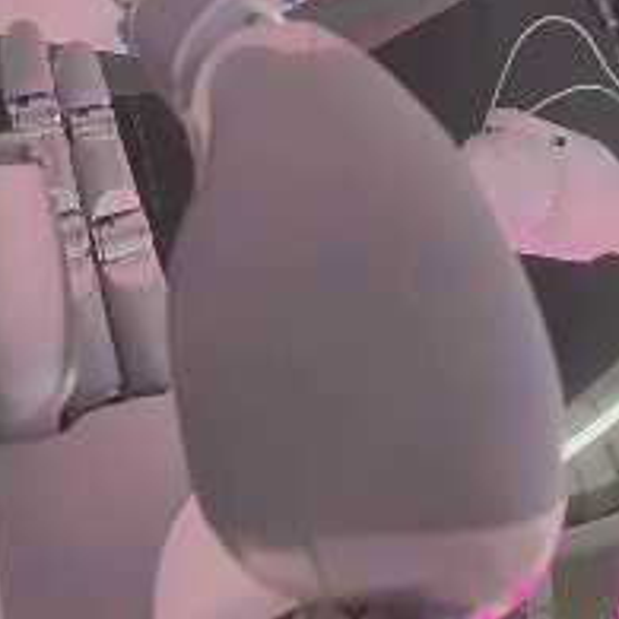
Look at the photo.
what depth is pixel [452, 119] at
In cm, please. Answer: 72.9 cm.
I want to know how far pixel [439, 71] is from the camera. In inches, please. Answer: 27.7 in.
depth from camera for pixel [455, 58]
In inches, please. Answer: 27.2 in.
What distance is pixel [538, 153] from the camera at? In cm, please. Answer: 39.2 cm.
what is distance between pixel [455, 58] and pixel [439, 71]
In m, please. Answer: 0.034 m.
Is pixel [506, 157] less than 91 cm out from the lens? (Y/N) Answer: Y.
